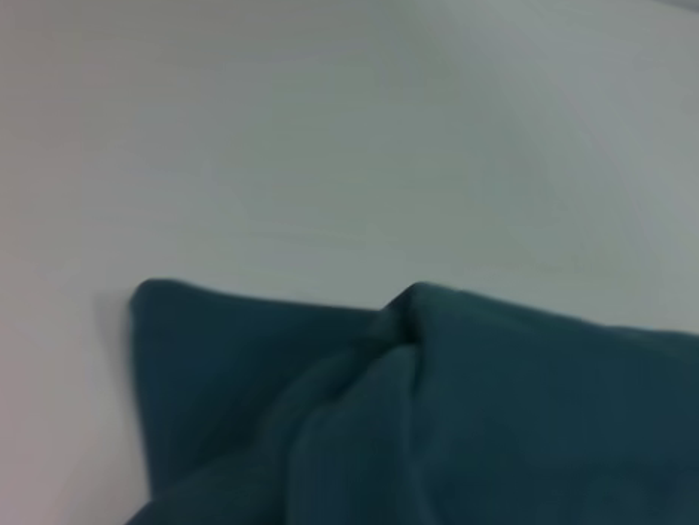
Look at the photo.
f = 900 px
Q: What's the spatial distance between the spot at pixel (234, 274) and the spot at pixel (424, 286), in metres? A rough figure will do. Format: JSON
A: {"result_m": 0.08}
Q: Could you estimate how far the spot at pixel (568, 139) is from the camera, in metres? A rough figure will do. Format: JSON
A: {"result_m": 0.62}
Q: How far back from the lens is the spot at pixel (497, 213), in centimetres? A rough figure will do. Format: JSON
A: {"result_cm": 49}
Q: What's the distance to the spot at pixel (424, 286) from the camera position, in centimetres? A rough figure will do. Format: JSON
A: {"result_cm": 33}
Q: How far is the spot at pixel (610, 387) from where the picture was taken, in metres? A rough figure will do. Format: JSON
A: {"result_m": 0.32}
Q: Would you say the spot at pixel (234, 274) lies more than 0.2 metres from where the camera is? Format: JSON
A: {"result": true}
